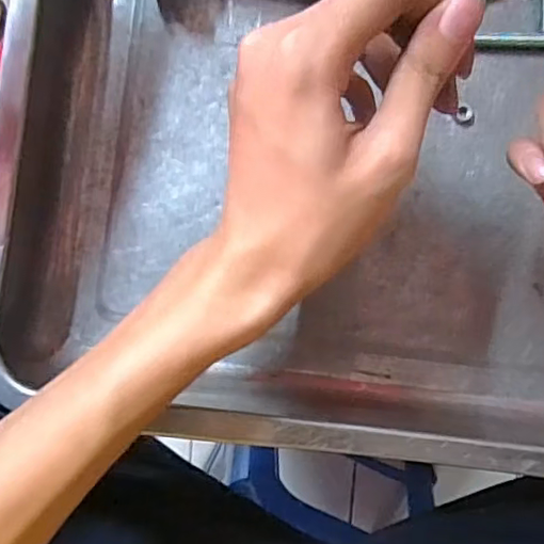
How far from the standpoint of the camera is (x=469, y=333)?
1.070 feet

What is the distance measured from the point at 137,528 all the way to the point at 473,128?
0.280 metres

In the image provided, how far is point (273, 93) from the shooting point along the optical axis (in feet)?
0.659

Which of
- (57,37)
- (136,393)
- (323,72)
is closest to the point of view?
(323,72)

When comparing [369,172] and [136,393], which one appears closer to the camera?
[369,172]

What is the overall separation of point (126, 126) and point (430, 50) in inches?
7.05

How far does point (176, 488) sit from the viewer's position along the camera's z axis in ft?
1.161

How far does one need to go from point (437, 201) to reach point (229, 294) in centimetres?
15.3

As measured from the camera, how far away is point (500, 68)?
0.325 m

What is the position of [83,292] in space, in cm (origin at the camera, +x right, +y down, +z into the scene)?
(-9.7, 1.1, 33.2)

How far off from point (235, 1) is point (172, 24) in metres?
0.035

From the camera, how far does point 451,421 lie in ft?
1.052

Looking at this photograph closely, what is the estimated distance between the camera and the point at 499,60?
0.325 metres

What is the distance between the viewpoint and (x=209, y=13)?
12.98 inches

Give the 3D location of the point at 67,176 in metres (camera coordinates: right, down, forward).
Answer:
(-0.102, -0.048, 0.320)

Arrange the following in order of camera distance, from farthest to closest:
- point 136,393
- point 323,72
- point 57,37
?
point 57,37 → point 136,393 → point 323,72

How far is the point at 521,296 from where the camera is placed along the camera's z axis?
1.065ft

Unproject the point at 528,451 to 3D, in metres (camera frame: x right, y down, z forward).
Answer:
(0.120, 0.084, 0.286)

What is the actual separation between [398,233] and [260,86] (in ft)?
0.487

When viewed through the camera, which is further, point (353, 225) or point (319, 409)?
point (319, 409)

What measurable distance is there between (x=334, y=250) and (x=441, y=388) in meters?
0.145

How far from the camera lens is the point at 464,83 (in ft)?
1.071

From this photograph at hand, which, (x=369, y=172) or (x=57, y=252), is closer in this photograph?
(x=369, y=172)
